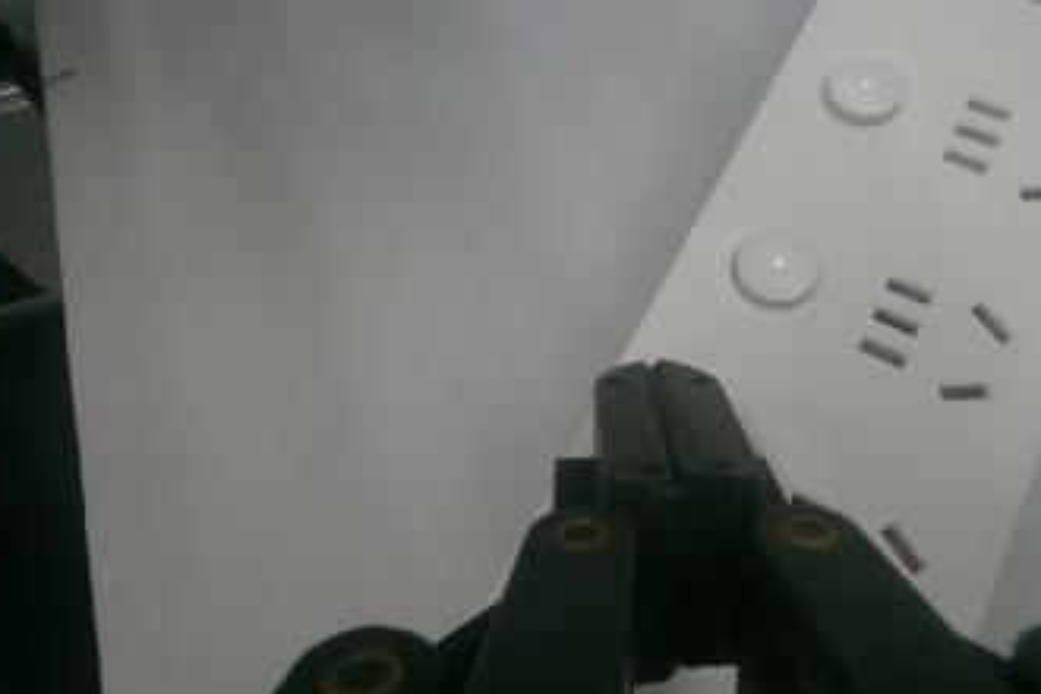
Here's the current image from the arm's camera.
In the real world, how wide is the round switch button? (Unit: mm)
Answer:
About 15 millimetres.
For this image, determine the depth of the round switch button. (Unit: mm)
Answer:
About 121 millimetres.
